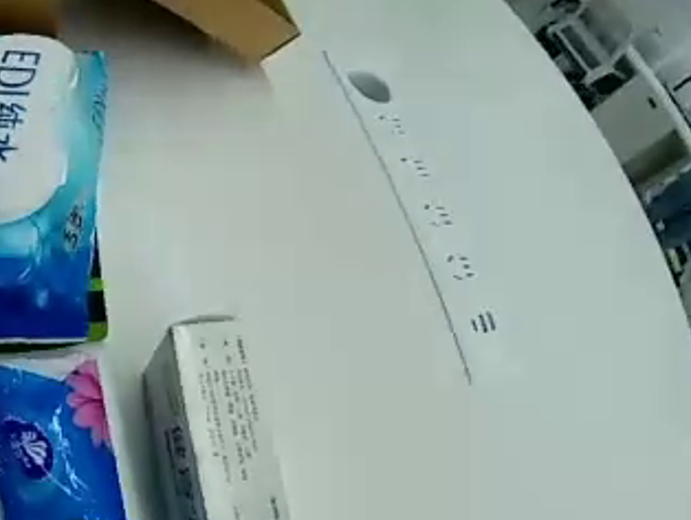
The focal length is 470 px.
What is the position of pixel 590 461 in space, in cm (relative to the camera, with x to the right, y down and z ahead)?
(21.8, 15.8, 33.0)

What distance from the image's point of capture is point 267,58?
1.083 ft

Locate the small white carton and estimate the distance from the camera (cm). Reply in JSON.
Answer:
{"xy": [225, 490], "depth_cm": 12.6}

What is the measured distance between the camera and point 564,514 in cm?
28.9

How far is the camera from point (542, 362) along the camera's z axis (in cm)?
34.0

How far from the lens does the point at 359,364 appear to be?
0.248 metres

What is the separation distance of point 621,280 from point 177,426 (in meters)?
0.542

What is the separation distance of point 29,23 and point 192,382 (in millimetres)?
217

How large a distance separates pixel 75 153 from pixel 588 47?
128.56 inches

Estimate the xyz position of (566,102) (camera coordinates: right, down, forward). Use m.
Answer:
(0.388, -0.274, 0.705)

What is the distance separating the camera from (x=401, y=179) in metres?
0.339

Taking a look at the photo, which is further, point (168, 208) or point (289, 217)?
point (289, 217)

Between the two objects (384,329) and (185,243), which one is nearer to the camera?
(185,243)

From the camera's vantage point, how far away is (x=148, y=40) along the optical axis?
0.921ft

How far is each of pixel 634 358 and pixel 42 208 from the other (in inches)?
21.76

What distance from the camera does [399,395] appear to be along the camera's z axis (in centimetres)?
25.3

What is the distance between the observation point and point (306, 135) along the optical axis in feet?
1.014

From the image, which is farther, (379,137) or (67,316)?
(379,137)

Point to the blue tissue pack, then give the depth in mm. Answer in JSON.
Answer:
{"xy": [5, 512], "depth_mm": 89}
